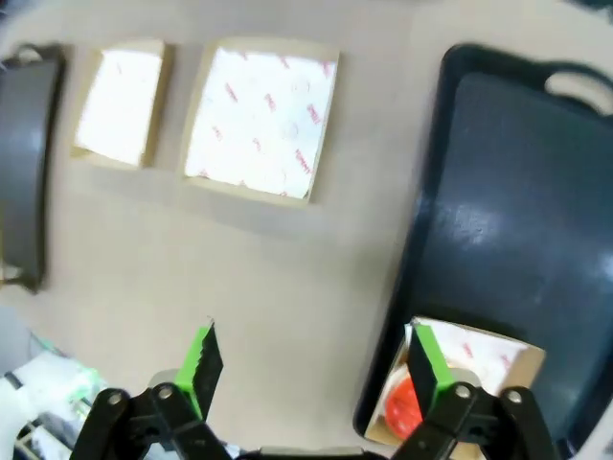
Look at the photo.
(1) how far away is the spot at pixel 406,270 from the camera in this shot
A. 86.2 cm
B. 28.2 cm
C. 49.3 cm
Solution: B. 28.2 cm
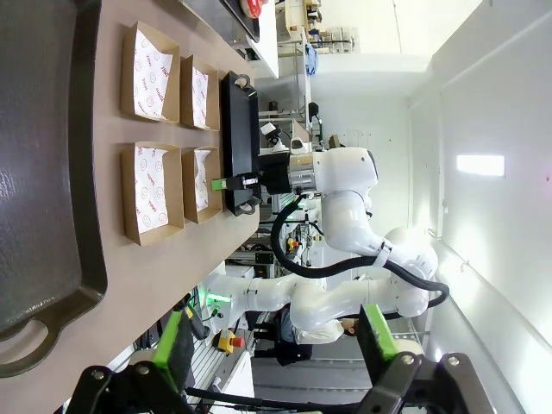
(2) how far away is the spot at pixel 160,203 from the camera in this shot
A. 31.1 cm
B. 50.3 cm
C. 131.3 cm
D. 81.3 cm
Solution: B. 50.3 cm
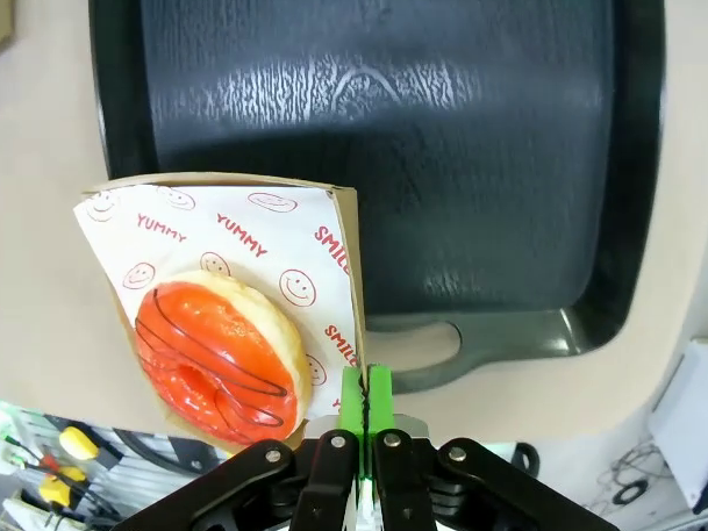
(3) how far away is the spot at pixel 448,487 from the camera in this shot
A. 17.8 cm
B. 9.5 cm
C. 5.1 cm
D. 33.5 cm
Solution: B. 9.5 cm
